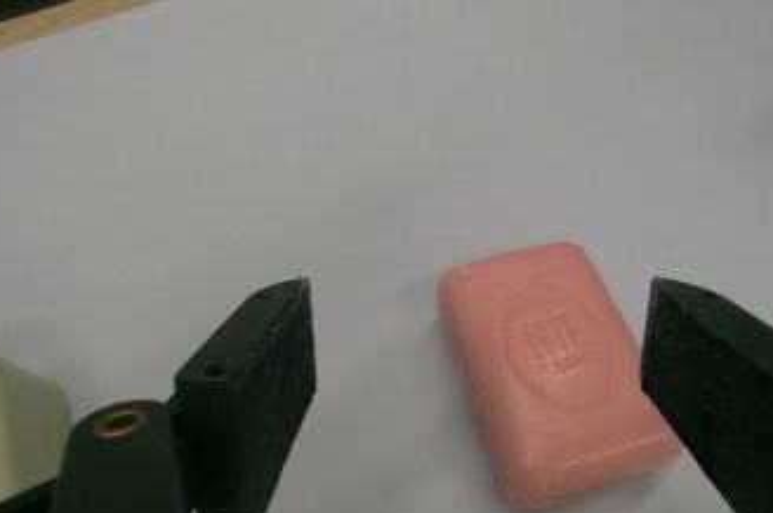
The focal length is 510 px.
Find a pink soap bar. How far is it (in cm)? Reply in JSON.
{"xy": [578, 434], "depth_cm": 13.6}
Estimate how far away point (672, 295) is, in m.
0.09
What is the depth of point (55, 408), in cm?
15.8
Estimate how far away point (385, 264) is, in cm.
20.0
